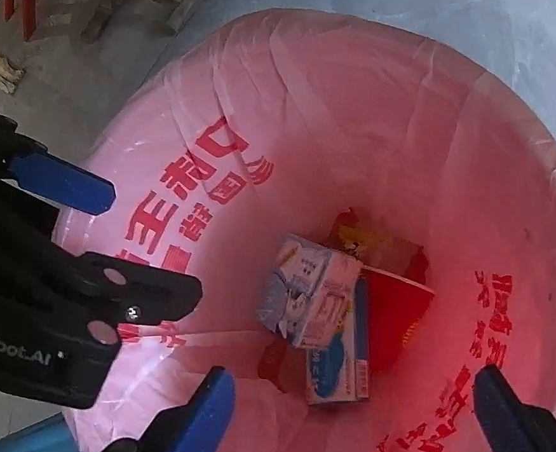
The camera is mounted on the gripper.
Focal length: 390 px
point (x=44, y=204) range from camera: 154mm.
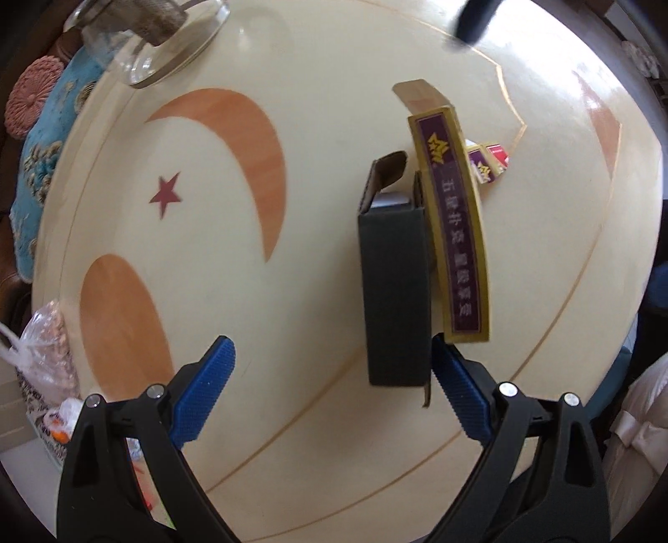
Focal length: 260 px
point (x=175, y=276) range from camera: 175mm.
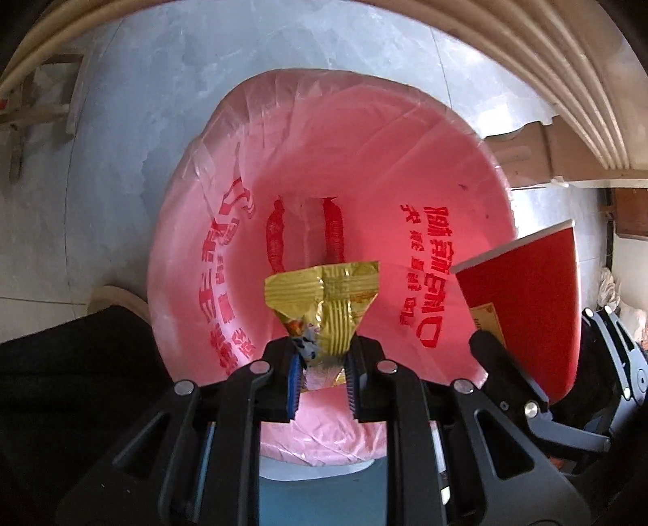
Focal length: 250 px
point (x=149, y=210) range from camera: 301mm.
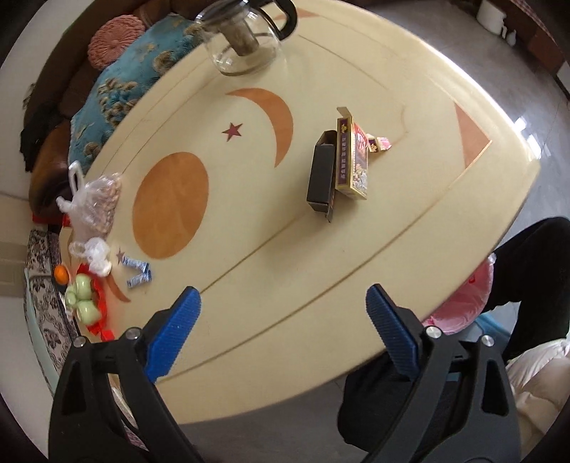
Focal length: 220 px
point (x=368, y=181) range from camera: 279mm.
